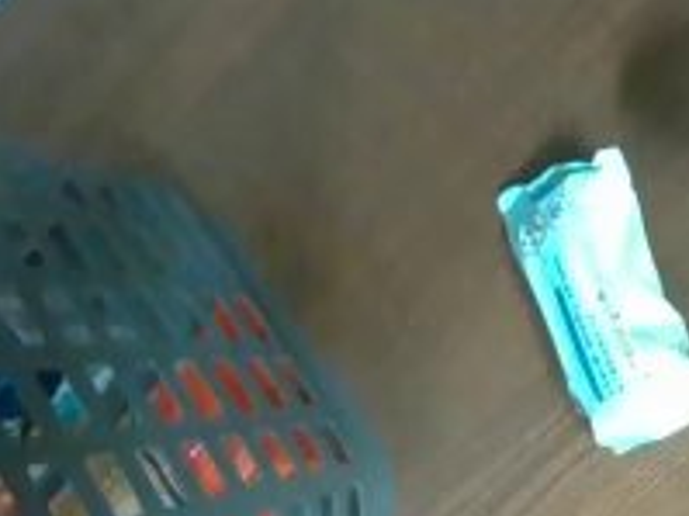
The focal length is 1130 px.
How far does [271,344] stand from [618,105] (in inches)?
7.46

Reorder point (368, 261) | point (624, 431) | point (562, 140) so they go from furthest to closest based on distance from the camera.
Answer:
point (368, 261) → point (562, 140) → point (624, 431)

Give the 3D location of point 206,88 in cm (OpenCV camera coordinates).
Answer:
(-6.9, -9.0, 61.1)

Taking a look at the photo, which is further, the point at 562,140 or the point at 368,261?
the point at 368,261

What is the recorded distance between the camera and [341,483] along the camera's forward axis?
0.492 m

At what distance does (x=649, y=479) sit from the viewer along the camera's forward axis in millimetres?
478

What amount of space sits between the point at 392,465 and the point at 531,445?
71 mm

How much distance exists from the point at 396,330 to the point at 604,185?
0.464 ft

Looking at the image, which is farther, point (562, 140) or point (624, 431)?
point (562, 140)

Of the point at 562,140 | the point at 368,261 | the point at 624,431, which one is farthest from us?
the point at 368,261

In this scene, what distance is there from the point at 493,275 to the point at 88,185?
0.593 feet

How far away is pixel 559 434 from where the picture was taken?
1.645 feet

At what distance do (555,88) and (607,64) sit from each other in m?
0.027

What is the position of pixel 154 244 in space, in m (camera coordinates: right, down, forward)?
(-0.079, -0.008, 0.518)

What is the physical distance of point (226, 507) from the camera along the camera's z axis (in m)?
0.412

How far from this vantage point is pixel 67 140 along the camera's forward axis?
662mm

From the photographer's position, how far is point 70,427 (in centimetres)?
38.4

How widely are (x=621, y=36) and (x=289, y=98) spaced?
0.179 m

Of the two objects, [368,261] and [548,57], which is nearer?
[548,57]

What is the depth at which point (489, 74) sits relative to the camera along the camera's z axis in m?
0.521

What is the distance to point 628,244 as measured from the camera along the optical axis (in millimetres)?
447

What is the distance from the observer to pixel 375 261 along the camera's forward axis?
553mm

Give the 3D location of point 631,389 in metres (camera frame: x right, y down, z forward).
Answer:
(0.114, 0.053, 0.443)
